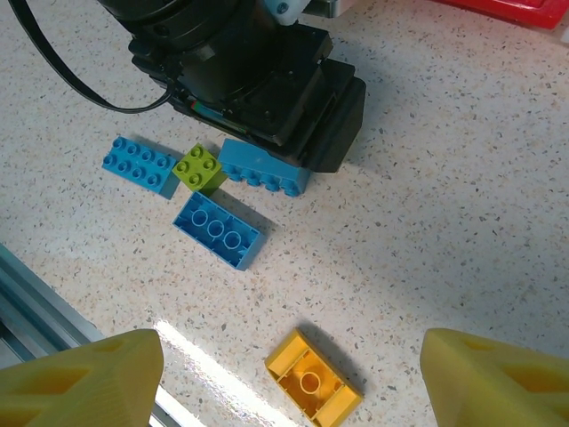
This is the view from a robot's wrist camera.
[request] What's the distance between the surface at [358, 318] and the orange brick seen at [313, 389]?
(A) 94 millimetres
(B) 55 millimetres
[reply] B
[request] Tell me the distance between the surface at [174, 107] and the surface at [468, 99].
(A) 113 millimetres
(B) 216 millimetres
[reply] B
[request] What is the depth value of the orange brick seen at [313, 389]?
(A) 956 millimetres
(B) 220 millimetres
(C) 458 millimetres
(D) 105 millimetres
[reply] B
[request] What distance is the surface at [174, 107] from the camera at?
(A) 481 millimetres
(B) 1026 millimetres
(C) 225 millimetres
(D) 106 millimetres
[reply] C
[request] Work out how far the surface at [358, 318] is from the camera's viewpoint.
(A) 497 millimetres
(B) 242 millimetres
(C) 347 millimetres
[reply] B
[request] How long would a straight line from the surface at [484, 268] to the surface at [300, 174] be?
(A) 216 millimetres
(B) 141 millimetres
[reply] B
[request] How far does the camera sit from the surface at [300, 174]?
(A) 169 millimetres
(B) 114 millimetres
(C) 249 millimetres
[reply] C
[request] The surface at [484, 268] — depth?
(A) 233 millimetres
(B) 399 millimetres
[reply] A
